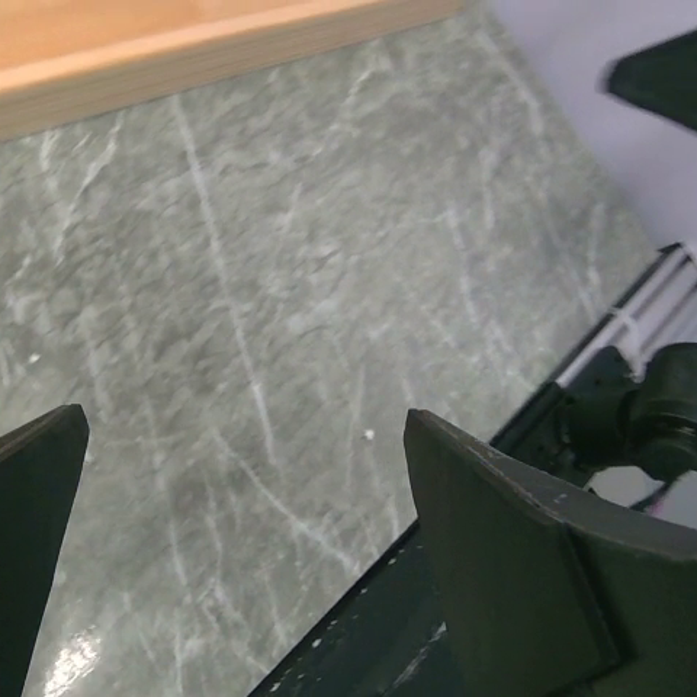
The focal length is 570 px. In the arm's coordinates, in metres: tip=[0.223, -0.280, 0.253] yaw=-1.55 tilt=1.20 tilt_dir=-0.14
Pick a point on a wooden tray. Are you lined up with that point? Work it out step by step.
Wooden tray: at (80, 66)
Spot straight below the gripper: (118, 477)
Error right in the picture ≈ -0.053 m
Error up in the picture ≈ 0.251 m
Picture right, in the arm's axes = (cos(yaw), sin(yaw)) = (cos(-1.55), sin(-1.55)) = (0.021, -1.000)
Picture up, in the arm's axes = (-sin(yaw), cos(yaw)) = (1.000, 0.021)
Move = error right × picture right + error up × picture up = -0.053 × (0.021, -1.000) + 0.251 × (1.000, 0.021) = (0.250, 0.058) m
Goal = tip + move = (0.223, -0.280) + (0.250, 0.058) = (0.473, -0.222) m
Distance to move = √(0.250² + 0.058²) = 0.257 m
Lined up (within 0.02 m)? 0.257 ≥ 0.02, so no
